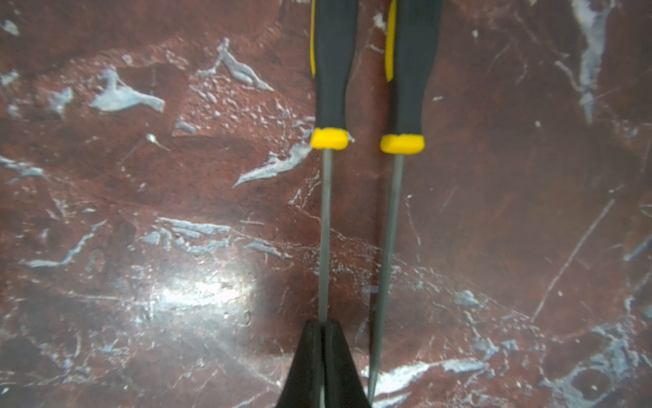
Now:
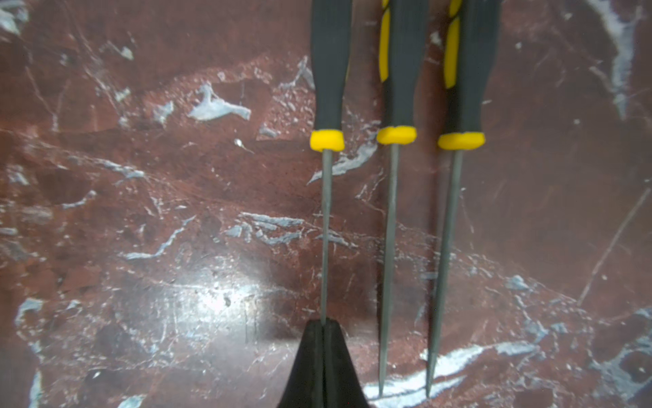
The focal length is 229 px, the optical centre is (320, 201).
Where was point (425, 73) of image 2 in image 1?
[367, 63]
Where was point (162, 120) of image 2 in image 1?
[59, 110]
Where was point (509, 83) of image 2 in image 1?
[463, 77]
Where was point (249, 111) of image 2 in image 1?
[162, 102]
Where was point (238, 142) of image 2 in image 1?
[151, 137]
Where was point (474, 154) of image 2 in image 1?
[422, 158]
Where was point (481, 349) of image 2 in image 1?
[426, 366]
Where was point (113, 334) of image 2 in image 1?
[20, 347]
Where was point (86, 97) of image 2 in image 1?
out of view
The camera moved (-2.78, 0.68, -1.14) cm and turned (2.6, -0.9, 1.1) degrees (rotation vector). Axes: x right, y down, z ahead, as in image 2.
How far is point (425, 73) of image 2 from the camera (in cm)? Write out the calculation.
In image 1: (367, 63)
Lens distortion: small, but non-square pixels can throw off triangulation
Depth ≈ 10.1 cm
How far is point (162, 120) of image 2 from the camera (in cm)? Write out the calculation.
In image 1: (59, 110)
Lens distortion: small
Without the rotation = (59, 110) rotated by (-2.6, 0.9, -1.1) degrees = (70, 128)
Disparity in x = 70 - 162 = -92 px
Pixels from centre = 70 - 320 = -250 px
Depth = (focal length · move right - pixels from centre · move ahead) / disparity = (229 · (-2.78) - (-250) · (-1.14)) / (-92) = (-636.62 - 285) / (-92) = -921.62 / (-92) = 10.0 cm
